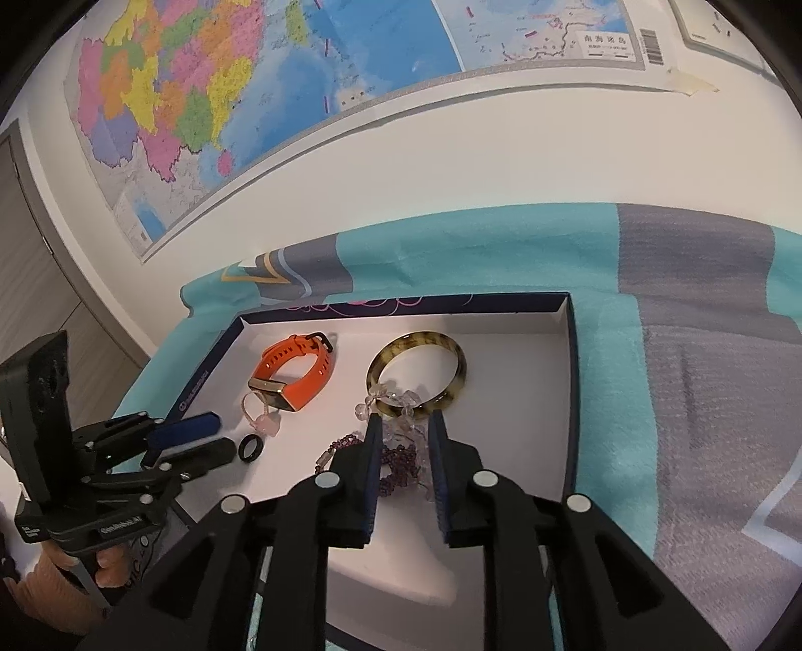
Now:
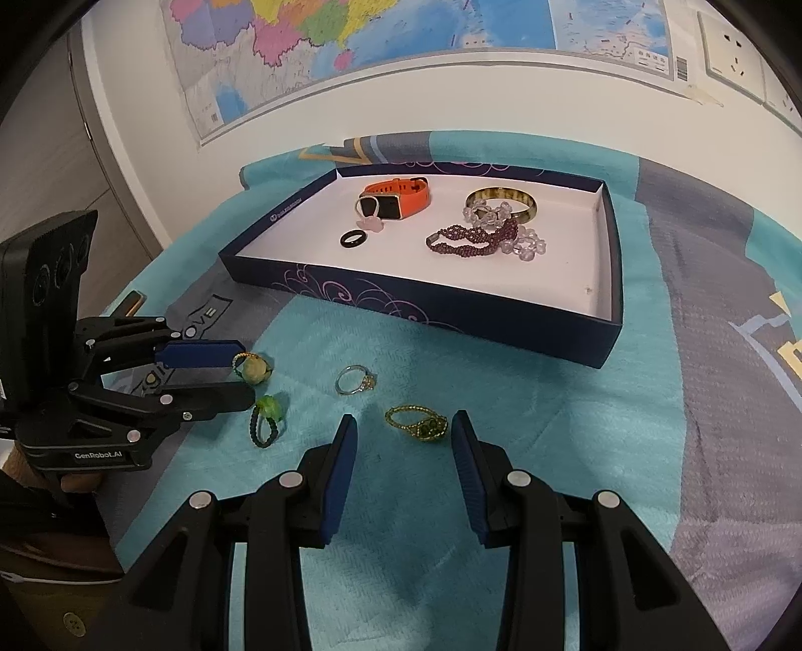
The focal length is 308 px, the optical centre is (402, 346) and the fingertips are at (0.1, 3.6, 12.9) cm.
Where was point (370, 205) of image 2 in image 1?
[254, 402]
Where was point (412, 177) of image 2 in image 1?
[309, 331]
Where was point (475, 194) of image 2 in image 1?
[383, 353]
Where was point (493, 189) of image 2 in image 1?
[407, 337]
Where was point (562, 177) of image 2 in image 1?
[501, 298]
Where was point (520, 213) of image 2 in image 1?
[436, 398]
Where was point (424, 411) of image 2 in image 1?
out of view
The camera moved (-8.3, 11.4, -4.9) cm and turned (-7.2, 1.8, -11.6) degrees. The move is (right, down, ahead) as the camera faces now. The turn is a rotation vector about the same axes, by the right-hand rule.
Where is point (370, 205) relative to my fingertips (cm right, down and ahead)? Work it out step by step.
Match in image 1: (254, 402)
Lens distortion: small
Corrected for the turn = (254, 402) rotated by (7.2, -1.8, 11.6) degrees = (239, 332)
Parallax in x = 239 - 370 = -131 px
Pixels from centre = 239 - 402 = -163 px
Depth = (focal length * move right - pixels from centre * move ahead) / parallax = (308 * (-8.3) - (-163) * (-4.9)) / (-131) = (-2556.4 - 798.7) / (-131) = -3355.1 / (-131) = 25.6 cm
Right of the camera: about -2.9 cm
Down from the camera: about -12.8 cm
From the fingertips = (right, down, depth) - fingertips = (-2.9, -12.8, 25.6) - (0.1, 3.6, 12.9) = (-3.0, -16.4, 12.7) cm
Would closing now pinch that exact spot? no
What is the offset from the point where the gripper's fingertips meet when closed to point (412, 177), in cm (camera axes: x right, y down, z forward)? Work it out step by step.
Match in image 1: (309, 331)
Lens distortion: large, but it has little effect on this depth
Corrected for the turn = (309, 331) rotated by (7.2, -1.8, 11.6) degrees = (306, 272)
Parallax in x = 306 - 412 = -106 px
Pixels from centre = 306 - 402 = -96 px
Depth = (focal length * move right - pixels from centre * move ahead) / parallax = (308 * (-8.3) - (-96) * (-4.9)) / (-106) = (-2556.4 - 470.4) / (-106) = -3026.8 / (-106) = 28.6 cm
Right of the camera: about 1.1 cm
Down from the camera: about -17.6 cm
From the fingertips = (right, down, depth) - fingertips = (1.1, -17.6, 28.6) - (0.1, 3.6, 12.9) = (1.0, -21.2, 15.7) cm
Would closing now pinch that exact spot? no
